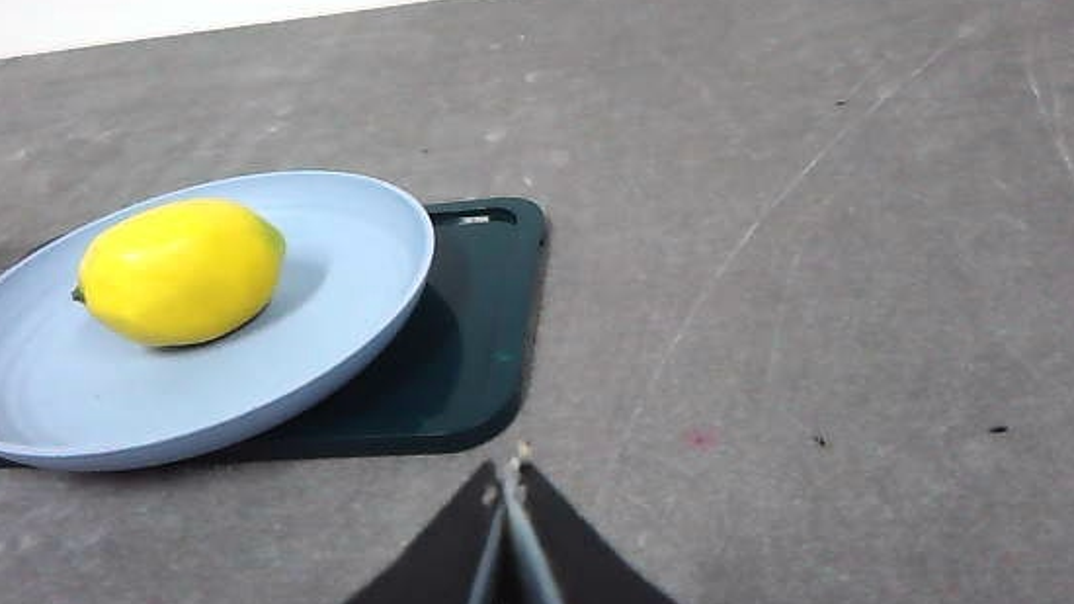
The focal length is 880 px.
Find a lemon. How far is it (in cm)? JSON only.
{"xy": [174, 276], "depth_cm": 32.8}
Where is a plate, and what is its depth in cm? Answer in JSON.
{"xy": [32, 380], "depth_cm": 35.1}
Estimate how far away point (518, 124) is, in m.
0.505
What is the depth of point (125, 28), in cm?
75.9
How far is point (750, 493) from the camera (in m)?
0.266
